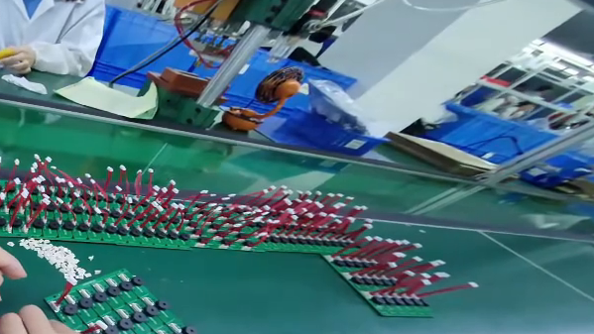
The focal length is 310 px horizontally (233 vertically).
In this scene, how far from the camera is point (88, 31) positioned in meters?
0.91

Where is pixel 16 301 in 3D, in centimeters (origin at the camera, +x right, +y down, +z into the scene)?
(-17.4, 13.1, 17.4)

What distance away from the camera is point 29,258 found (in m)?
0.22

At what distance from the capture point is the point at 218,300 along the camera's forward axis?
339 mm

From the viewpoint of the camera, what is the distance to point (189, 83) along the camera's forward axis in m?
0.91

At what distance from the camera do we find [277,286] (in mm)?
430

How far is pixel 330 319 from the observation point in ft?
1.43

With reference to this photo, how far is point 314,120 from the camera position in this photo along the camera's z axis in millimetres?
1386

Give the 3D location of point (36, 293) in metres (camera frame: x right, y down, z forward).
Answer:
(-0.165, 0.127, 0.192)

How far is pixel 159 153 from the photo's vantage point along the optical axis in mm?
929

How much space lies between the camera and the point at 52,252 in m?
0.24
